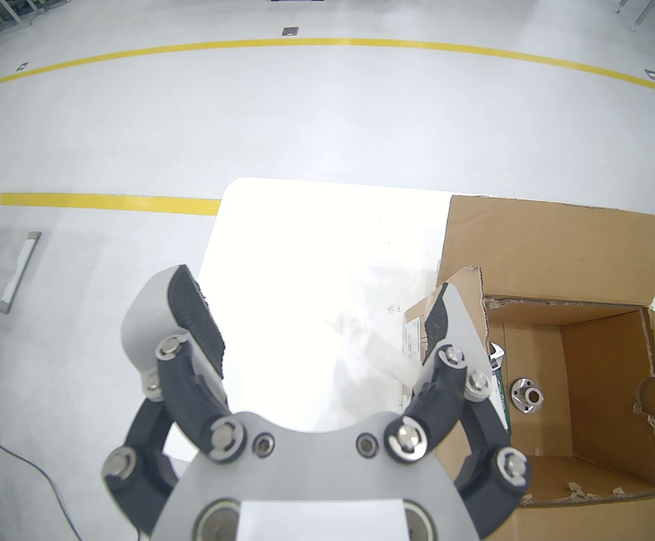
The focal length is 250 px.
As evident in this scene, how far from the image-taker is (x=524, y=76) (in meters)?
1.460

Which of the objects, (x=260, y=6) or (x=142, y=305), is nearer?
(x=142, y=305)

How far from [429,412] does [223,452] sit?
0.055 meters

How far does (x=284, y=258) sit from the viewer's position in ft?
1.687

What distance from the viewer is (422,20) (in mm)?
1680

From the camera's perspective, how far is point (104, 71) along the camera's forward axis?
5.656ft

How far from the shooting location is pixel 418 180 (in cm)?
125.9

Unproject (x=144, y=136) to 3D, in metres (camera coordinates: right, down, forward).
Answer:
(-1.098, -0.852, 1.467)

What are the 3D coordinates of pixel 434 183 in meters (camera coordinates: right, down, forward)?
(0.602, -0.462, 1.248)

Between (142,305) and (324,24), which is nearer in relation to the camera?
(142,305)

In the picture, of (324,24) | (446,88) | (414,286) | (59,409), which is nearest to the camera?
(414,286)

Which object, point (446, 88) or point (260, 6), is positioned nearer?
point (446, 88)

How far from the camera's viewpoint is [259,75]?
1572 millimetres

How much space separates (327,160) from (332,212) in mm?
919

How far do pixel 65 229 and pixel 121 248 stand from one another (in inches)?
16.96

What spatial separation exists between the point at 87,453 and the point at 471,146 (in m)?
2.377

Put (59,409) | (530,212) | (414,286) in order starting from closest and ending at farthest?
(530,212) → (414,286) → (59,409)

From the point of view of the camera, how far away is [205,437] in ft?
0.204

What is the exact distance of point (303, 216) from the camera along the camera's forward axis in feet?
1.781

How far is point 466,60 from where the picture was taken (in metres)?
1.521

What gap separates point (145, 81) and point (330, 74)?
1333 mm

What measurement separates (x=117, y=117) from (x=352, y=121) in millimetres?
1577

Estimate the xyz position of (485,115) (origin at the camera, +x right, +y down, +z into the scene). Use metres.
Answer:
(0.989, -0.929, 1.372)
